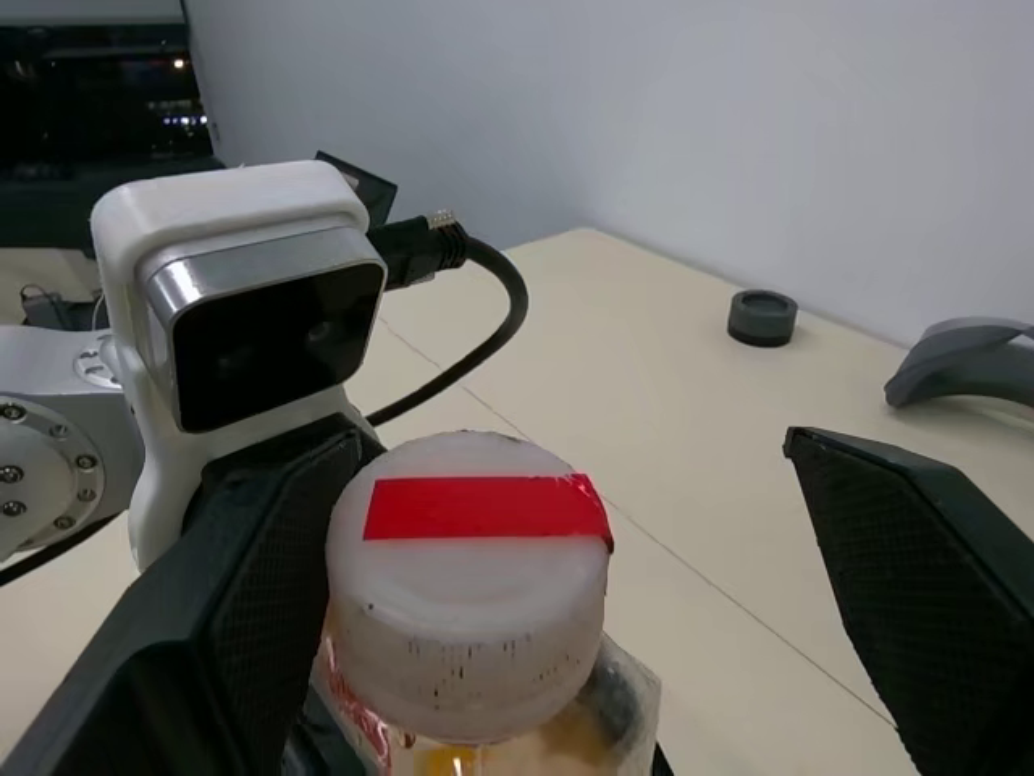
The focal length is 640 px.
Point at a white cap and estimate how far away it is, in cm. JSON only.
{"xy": [469, 637], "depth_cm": 7.6}
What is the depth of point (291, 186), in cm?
11.5
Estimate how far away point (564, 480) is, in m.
0.095
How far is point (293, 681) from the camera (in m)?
0.074
